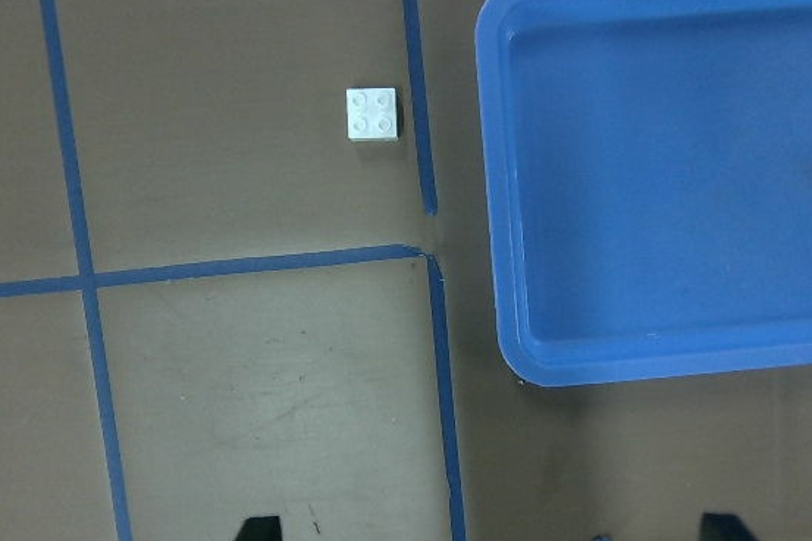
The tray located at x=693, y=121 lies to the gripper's right.
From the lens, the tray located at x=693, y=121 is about 0.47 meters away.
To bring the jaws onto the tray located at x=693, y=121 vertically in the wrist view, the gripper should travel 0.13 meters up.
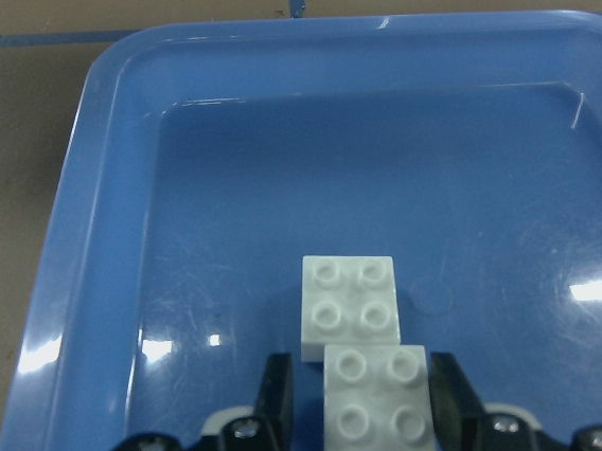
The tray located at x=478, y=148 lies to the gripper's right.
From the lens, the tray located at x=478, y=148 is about 0.23 meters away.
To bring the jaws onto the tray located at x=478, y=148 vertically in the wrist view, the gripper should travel 0.08 meters up.
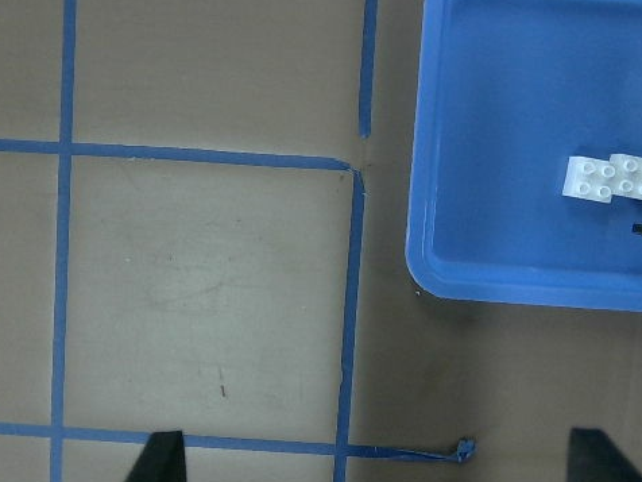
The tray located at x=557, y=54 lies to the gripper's right.
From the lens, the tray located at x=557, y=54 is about 0.50 meters away.
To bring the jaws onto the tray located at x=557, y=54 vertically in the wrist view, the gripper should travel 0.14 meters up.
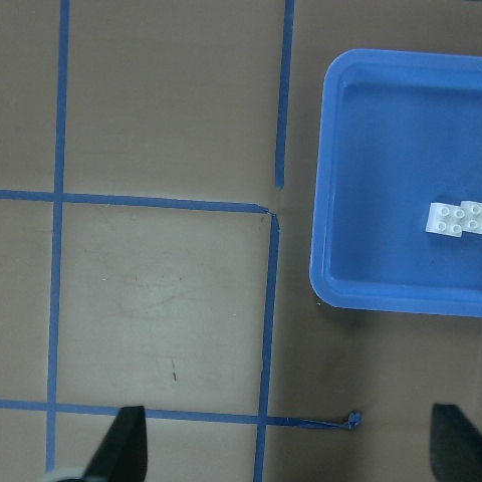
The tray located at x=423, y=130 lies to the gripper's right.
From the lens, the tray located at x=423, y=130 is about 0.50 meters away.
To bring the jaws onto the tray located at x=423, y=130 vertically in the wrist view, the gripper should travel 0.14 meters up.
